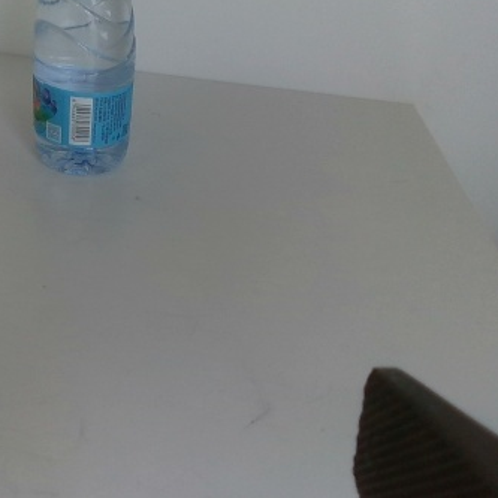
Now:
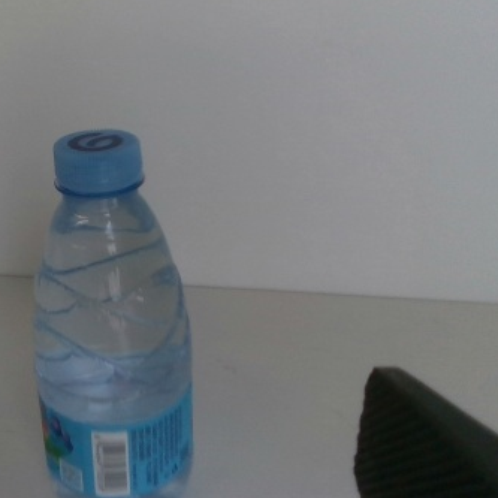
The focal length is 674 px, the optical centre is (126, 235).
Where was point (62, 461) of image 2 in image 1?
[48, 123]
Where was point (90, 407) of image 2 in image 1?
[71, 79]
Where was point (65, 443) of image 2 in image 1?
[51, 108]
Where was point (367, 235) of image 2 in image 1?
[263, 35]
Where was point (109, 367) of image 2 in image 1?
[84, 49]
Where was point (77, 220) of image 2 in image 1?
out of view
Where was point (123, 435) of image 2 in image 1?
[90, 101]
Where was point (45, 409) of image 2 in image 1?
[39, 85]
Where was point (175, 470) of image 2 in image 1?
[119, 137]
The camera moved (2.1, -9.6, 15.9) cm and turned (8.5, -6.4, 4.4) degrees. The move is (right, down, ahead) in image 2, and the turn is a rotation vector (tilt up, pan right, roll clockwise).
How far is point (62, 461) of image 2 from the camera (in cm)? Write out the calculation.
In image 1: (48, 123)
Lens distortion: small
With the camera's turn undone = (48, 123) rotated by (-8.5, 6.4, -4.4) degrees = (120, 228)
Parallax in y = 228 − 461 = -233 px
Pixels from centre = 228 − 235 = -7 px
Depth = (focal length × move down − pixels from centre × move ahead) ÷ parallax = (674 × (-9.6) − (-7) × 15.9) ÷ (-233) = (-6470.4 − (-111.3)) ÷ (-233) = -6359.1 ÷ (-233) = 27.3 cm
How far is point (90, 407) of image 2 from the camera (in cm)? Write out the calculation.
In image 1: (71, 79)
Lens distortion: small
With the camera's turn undone = (71, 79) rotated by (-8.5, 6.4, -4.4) degrees = (139, 184)
Parallax in y = 184 − 407 = -223 px
Pixels from centre = 184 − 235 = -51 px
Depth = (focal length × move down − pixels from centre × move ahead) ÷ parallax = (674 × (-9.6) − (-51) × 15.9) ÷ (-223) = (-6470.4 − (-810.9)) ÷ (-223) = -5659.5 ÷ (-223) = 25.4 cm
